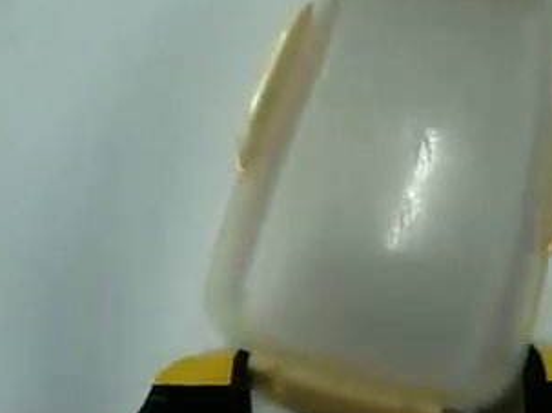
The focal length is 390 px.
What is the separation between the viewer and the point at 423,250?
0.407ft

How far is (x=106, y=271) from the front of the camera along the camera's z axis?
16.0cm

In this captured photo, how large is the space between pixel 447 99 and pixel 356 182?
47 mm

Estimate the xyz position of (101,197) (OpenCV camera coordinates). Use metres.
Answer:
(-0.083, -0.002, 0.168)

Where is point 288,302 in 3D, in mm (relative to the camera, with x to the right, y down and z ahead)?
(3, 34, 134)

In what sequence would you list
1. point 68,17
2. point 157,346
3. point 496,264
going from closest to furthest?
1. point 496,264
2. point 157,346
3. point 68,17

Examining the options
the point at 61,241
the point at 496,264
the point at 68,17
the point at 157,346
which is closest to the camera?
the point at 496,264

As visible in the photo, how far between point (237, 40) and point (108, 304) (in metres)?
0.13

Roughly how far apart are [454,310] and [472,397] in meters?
0.03

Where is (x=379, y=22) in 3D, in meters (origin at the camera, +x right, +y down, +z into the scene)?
(0.040, -0.077, 0.144)

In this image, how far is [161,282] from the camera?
151 millimetres

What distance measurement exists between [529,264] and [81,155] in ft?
0.66

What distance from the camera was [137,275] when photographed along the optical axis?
15.5 cm

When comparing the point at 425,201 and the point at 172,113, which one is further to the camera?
the point at 172,113

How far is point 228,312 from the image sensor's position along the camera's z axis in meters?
0.14

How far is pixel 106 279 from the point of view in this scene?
16.0cm

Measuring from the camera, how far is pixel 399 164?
132 millimetres

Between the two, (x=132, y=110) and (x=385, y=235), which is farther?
(x=132, y=110)

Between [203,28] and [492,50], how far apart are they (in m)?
0.13

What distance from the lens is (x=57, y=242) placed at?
0.17 metres

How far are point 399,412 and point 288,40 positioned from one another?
147 mm

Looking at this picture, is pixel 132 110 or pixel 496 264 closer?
pixel 496 264

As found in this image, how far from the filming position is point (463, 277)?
0.12 m
